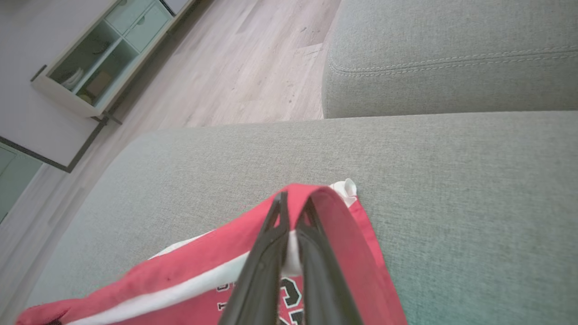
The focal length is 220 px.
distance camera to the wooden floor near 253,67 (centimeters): 113.1
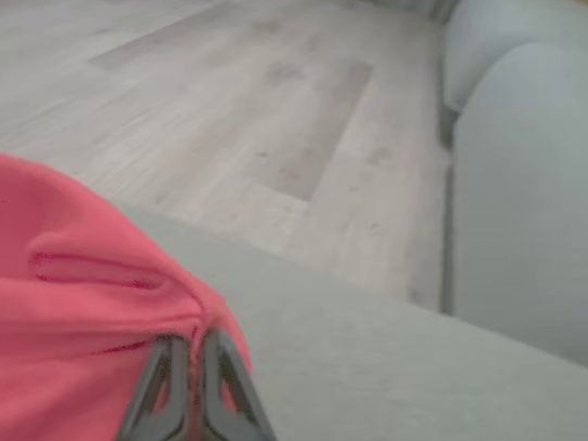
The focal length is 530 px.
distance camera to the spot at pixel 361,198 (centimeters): 125.8
